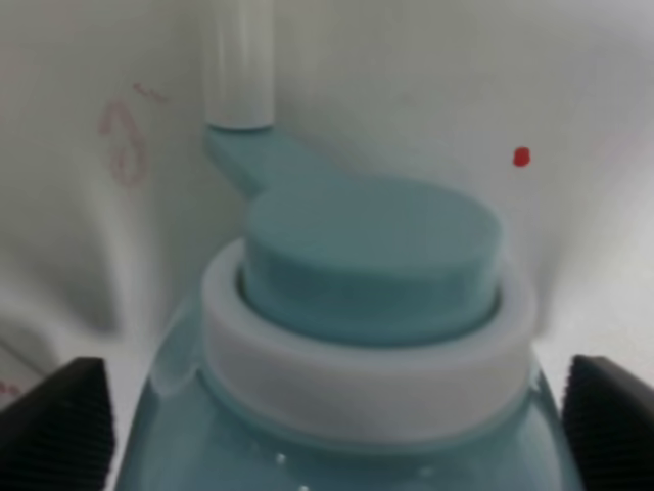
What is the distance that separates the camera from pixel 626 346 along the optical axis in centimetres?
14.5

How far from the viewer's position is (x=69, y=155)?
0.123 meters

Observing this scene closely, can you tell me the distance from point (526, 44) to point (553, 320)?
61mm

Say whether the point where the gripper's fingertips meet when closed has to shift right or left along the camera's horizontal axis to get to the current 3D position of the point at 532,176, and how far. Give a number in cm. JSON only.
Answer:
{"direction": "right", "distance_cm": 3.9}

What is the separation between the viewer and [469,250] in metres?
0.130

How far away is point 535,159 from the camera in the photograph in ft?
0.415

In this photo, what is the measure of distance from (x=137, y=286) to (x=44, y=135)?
36 mm

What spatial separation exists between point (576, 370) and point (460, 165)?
0.045m

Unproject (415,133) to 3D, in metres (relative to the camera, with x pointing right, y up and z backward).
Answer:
(0.017, 0.022, -0.124)

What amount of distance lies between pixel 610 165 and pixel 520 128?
0.021 m

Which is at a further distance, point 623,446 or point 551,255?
point 551,255

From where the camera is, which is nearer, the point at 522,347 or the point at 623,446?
the point at 623,446

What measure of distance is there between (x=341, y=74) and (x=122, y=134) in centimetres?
4.4

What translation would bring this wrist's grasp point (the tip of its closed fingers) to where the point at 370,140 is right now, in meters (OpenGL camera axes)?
(0.006, 0.051, -0.004)

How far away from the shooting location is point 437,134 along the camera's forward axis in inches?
4.88

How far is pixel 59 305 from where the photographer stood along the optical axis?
13.6cm

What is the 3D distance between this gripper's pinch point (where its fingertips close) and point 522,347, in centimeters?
4.8

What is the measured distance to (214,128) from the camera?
12.1 centimetres

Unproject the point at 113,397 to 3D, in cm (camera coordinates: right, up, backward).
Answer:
(-5.0, -3.5, -14.6)

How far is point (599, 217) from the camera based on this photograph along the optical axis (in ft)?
0.433

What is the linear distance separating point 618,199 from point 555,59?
0.033 metres

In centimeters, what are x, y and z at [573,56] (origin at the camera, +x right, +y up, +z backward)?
(4.6, 3.6, -11.9)

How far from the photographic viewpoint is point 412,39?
116mm
